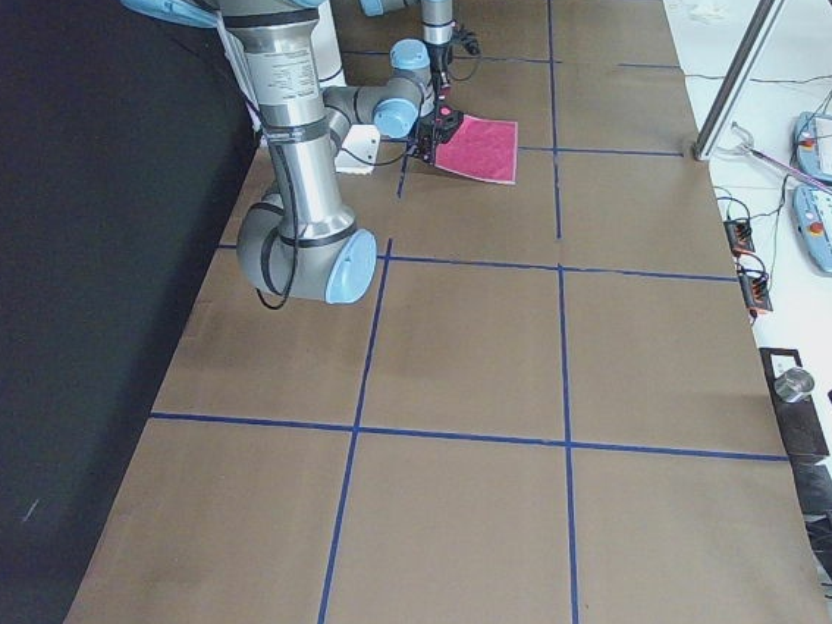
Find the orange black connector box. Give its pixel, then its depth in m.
(738, 232), 1.378 m
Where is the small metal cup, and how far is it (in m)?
(793, 385), 1.079 m
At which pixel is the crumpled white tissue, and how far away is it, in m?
(705, 12), 2.038 m
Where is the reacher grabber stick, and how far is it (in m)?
(747, 147), 1.594 m
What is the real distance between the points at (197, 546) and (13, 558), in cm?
27.0
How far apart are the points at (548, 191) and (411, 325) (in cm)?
50.8
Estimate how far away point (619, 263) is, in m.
1.243
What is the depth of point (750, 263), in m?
1.367
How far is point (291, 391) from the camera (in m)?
1.064
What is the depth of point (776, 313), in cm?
128.8
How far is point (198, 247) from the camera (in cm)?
137.6
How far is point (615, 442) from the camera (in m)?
1.005
